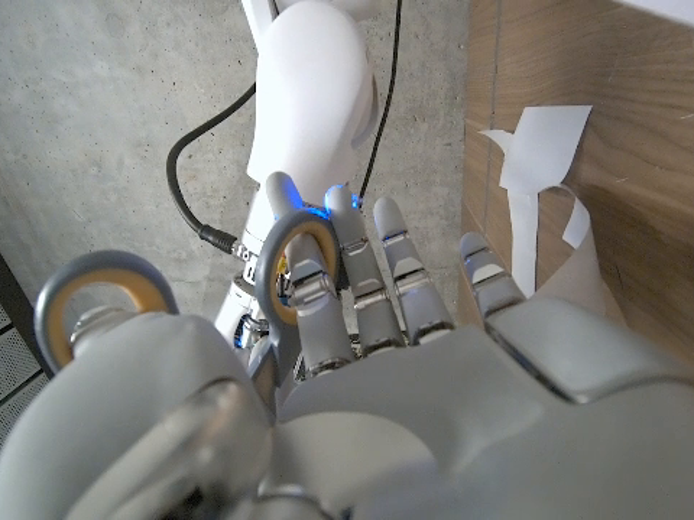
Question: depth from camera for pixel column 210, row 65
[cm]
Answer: 77.6 centimetres

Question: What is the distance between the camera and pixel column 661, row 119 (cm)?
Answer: 20.8 centimetres

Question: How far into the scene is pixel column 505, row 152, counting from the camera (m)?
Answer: 0.474 metres

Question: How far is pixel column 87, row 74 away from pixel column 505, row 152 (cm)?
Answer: 100.6 centimetres

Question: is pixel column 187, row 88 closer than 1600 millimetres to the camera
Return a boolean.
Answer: True

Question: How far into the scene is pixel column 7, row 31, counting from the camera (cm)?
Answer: 79.6 centimetres

